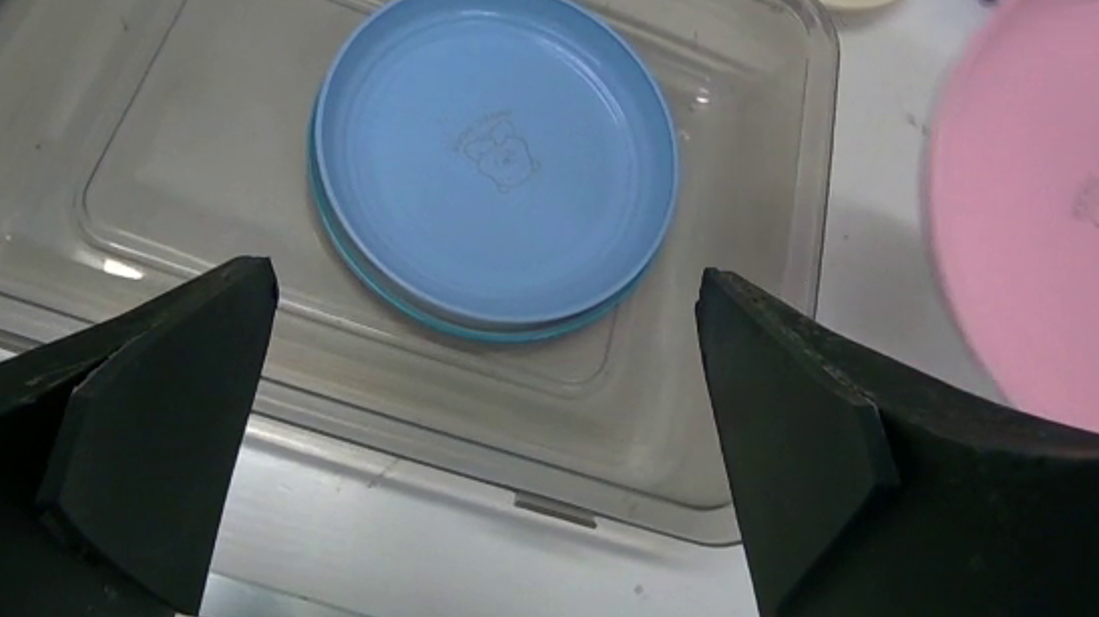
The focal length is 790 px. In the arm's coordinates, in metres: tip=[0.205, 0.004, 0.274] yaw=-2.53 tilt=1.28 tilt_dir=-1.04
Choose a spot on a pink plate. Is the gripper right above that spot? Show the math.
Pink plate: at (1041, 165)
Going straight down, the gripper lands at: (357, 426)
Error right in the picture ≈ 0.222 m
Error up in the picture ≈ 0.079 m
Picture right, in the arm's axes = (cos(yaw), sin(yaw)) = (cos(-2.53), sin(-2.53)) = (-0.819, -0.574)
Picture up, in the arm's axes = (-sin(yaw), cos(yaw)) = (0.574, -0.819)
Move = error right × picture right + error up × picture up = 0.222 × (-0.819, -0.574) + 0.079 × (0.574, -0.819) = (-0.136, -0.192) m
Target = tip + move = (0.205, 0.004) + (-0.136, -0.192) = (0.069, -0.188) m
Length of the move = √((-0.136)² + (-0.192)²) = 0.235 m
Lined up (within 0.02 m)? 0.235 ≥ 0.02, so no
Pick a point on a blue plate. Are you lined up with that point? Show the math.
Blue plate: at (497, 141)
Going straight down, the gripper lands at: (357, 426)
Error right in the picture ≈ 0.062 m
Error up in the picture ≈ 0.152 m
Picture right, in the arm's axes = (cos(yaw), sin(yaw)) = (cos(-2.53), sin(-2.53)) = (-0.819, -0.574)
Picture up, in the arm's axes = (-sin(yaw), cos(yaw)) = (0.574, -0.819)
Move = error right × picture right + error up × picture up = 0.062 × (-0.819, -0.574) + 0.152 × (0.574, -0.819) = (0.036, -0.160) m
Target = tip + move = (0.205, 0.004) + (0.036, -0.160) = (0.241, -0.156) m
Length of the move = √(0.036² + (-0.160)²) = 0.164 m
Lined up (within 0.02 m)? 0.164 ≥ 0.02, so no
